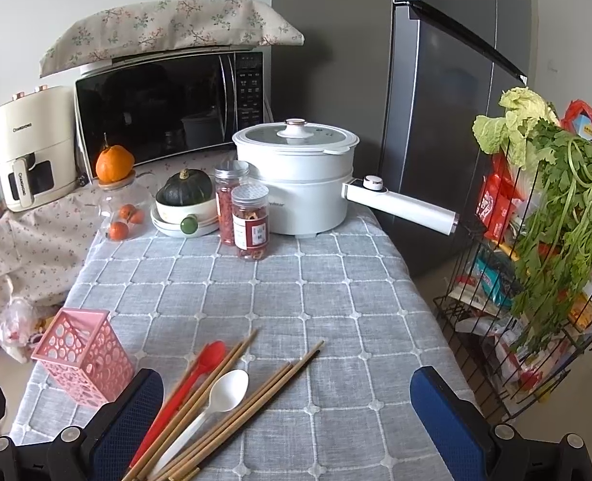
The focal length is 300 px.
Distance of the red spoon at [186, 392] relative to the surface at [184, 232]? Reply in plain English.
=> Looks like 0.279 m.
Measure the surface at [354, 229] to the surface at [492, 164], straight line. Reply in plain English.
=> Estimated: 0.298 m.
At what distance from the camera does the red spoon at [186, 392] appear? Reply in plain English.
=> I'd say 0.278 m.
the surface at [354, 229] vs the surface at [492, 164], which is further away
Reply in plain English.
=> The surface at [354, 229], it's more distant.
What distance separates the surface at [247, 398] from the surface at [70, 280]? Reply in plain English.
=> Best guess: 0.623 m.
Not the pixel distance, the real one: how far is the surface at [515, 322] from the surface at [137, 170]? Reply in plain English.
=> My estimate is 0.814 m.
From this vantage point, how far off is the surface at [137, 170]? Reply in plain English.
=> About 0.614 m.
